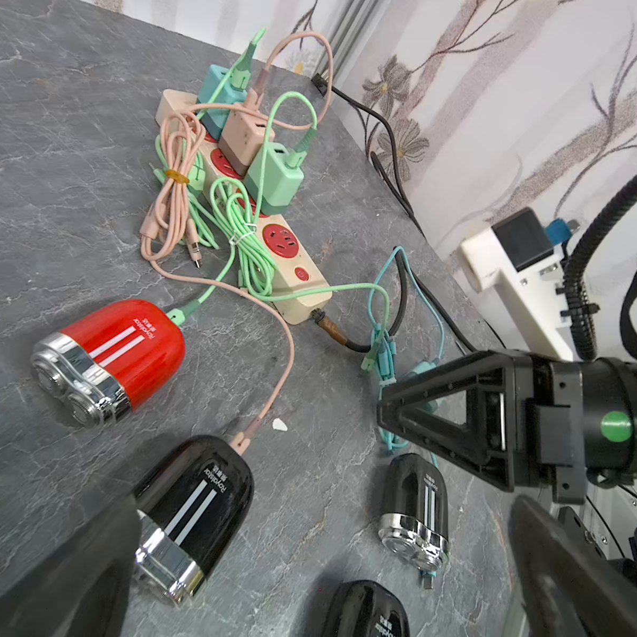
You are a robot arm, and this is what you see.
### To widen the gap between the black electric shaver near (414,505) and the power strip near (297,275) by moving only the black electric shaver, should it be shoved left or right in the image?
Right.

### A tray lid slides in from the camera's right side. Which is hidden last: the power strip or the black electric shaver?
The power strip.

